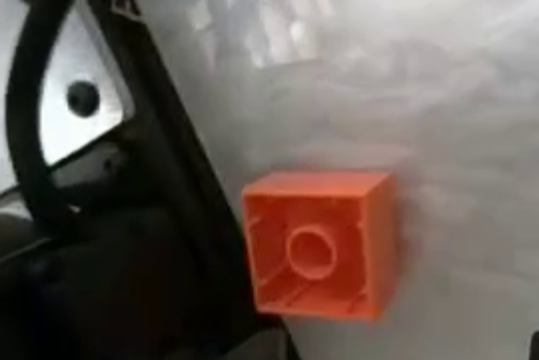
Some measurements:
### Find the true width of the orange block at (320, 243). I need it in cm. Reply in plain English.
The real width of the orange block at (320, 243) is roughly 3.9 centimetres.

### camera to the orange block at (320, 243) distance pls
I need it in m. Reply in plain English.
The z-distance from the camera to the orange block at (320, 243) is 0.164 metres.

